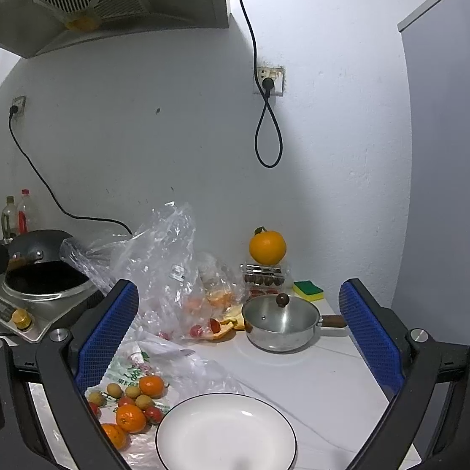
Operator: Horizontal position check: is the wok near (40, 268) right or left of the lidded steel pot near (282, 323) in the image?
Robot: Left.
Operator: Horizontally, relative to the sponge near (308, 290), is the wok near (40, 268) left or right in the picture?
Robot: Left.
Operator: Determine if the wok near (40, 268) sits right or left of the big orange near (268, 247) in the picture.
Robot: Left.
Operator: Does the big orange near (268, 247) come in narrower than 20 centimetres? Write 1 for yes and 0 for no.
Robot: 1
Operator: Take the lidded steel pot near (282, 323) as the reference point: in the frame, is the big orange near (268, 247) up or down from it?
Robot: Up.
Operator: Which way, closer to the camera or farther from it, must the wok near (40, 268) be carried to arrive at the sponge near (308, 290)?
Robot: Farther.
